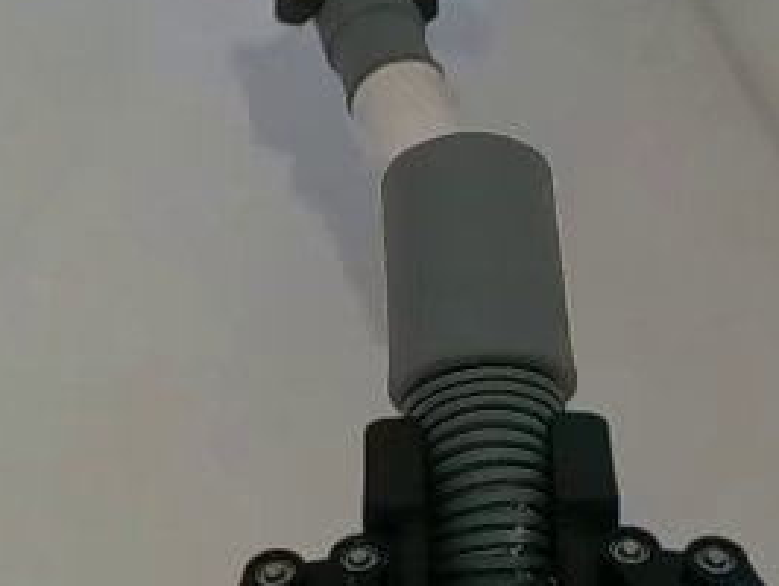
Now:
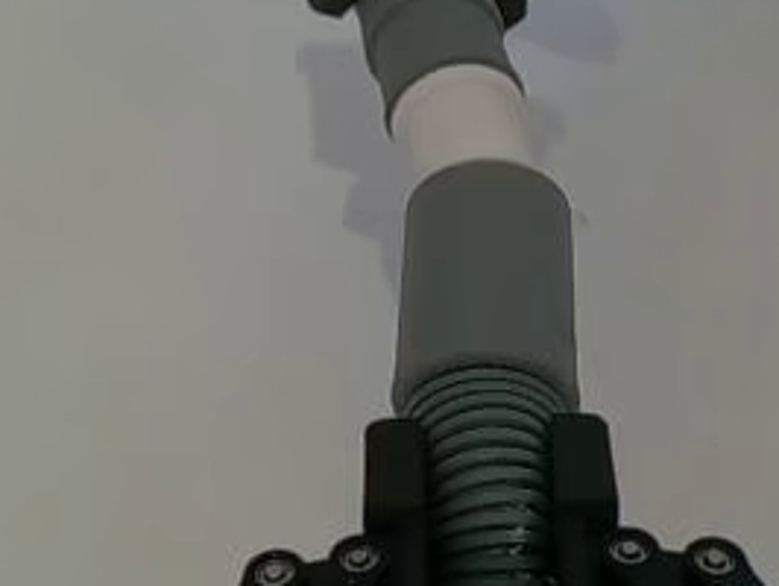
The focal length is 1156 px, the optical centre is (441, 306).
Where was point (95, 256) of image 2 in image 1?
[64, 229]
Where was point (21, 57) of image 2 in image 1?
out of view
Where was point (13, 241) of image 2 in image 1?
out of view
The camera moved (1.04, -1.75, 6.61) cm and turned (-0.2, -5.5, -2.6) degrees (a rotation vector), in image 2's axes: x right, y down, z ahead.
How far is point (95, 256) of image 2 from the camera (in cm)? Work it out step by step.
In image 1: (64, 229)
Lens distortion: small
Without the rotation = (64, 229) rotated by (0.2, 5.5, 2.6) degrees = (187, 213)
Disparity in x = 187 - 95 = 92 px
Pixels from centre = 187 - 441 = -254 px
Depth = (focal length × move right - pixels from centre × move ahead) / disparity = (1156 × 1.04 - (-254) × 6.61) / 92 = (1202.24 - (-1678.94)) / 92 = 2881.18 / 92 = 31.3 cm
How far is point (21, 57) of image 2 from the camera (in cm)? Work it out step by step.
In image 1: out of view, so can't triangulate
Depth ≈ 36.3 cm
